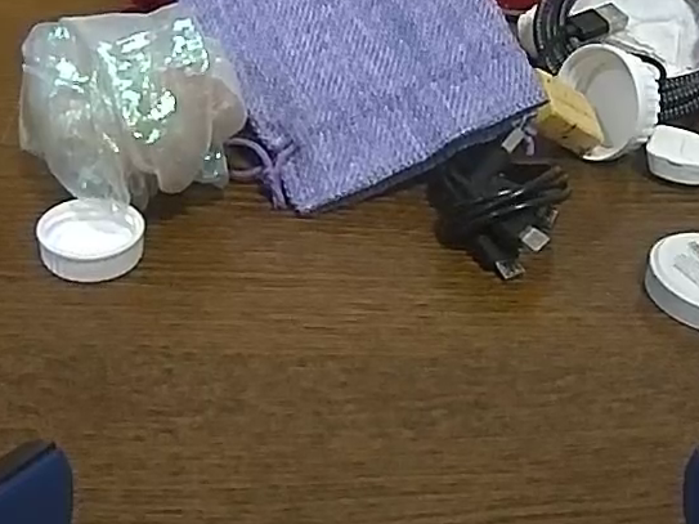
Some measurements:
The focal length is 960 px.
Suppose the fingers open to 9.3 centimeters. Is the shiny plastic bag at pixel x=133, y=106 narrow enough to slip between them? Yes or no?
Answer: yes
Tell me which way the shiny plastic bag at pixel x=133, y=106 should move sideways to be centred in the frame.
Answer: right
